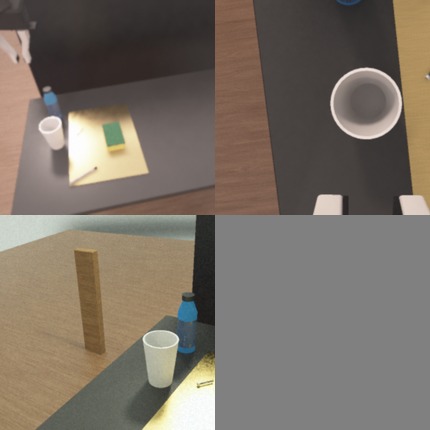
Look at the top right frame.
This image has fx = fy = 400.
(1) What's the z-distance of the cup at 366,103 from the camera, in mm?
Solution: Around 528 mm
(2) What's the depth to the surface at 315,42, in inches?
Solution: Around 21.2 in
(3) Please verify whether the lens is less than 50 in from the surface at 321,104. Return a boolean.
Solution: True
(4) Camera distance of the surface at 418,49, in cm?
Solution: Around 51.7 cm
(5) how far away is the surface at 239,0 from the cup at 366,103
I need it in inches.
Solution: Around 43.1 in
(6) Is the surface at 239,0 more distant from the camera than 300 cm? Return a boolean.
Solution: False
